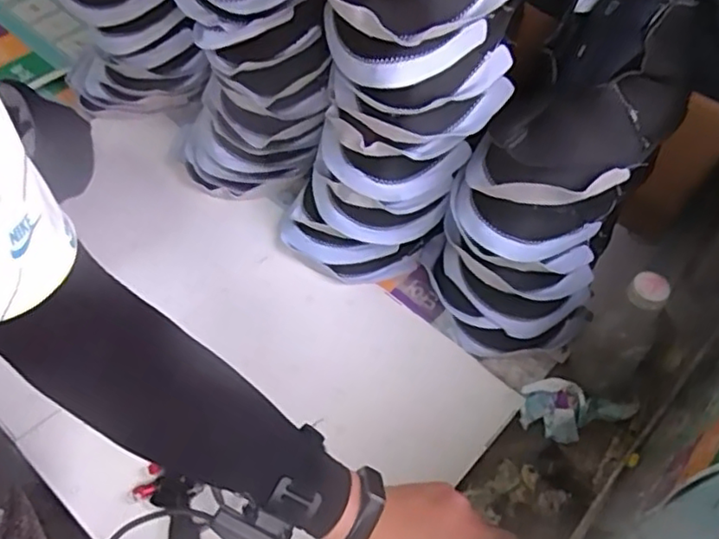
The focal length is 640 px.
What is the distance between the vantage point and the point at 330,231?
0.880 metres

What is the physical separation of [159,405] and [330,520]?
0.157 metres

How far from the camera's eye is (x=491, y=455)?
76.0 centimetres

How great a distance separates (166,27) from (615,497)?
90.8cm

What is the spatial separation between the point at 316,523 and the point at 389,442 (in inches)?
10.31

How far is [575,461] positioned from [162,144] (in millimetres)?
763

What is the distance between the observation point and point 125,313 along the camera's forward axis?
45.3cm

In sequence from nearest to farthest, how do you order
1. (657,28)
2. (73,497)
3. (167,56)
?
(657,28) < (73,497) < (167,56)

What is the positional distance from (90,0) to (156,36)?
10.8cm

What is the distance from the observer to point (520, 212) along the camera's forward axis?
30.77 inches

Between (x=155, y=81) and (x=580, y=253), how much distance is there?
28.17 inches

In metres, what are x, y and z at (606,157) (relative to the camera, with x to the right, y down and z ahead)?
(0.264, -0.120, 0.677)

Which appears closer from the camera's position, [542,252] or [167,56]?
[542,252]

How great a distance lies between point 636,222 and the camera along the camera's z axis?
984 mm

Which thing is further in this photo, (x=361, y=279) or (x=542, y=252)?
(x=361, y=279)

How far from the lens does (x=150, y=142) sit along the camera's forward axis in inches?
40.05

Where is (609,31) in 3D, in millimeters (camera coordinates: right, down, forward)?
(264, -251, 669)

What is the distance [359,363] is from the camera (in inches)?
32.24

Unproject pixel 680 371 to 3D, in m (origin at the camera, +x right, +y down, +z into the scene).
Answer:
(0.429, 0.136, 0.842)

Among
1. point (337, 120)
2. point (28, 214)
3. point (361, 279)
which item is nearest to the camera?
point (28, 214)

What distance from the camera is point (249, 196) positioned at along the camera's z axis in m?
0.974

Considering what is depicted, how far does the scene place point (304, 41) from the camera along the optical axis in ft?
2.668

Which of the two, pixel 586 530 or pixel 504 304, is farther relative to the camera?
pixel 504 304
